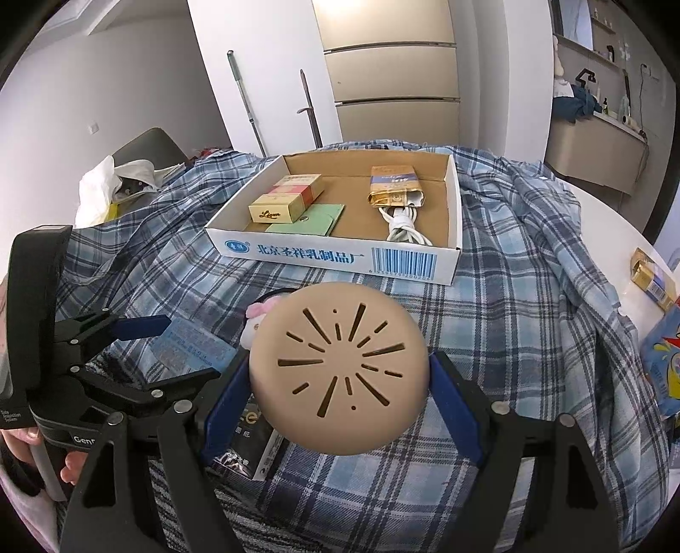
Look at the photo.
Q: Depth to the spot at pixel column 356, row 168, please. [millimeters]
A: approximately 332 mm
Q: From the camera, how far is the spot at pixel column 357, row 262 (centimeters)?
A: approximately 21.0 cm
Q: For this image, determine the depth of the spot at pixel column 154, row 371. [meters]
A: approximately 0.183 m
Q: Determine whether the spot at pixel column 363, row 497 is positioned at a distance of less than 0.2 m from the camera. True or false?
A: true
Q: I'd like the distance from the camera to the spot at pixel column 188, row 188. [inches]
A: approximately 15.9 in
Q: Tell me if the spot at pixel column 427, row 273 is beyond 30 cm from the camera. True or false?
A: false
